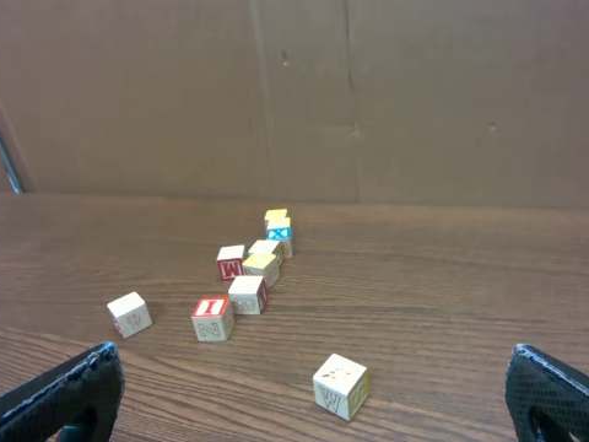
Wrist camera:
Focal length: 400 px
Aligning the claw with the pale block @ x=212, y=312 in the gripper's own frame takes 9.5 centimetres left and 16.5 centimetres down.
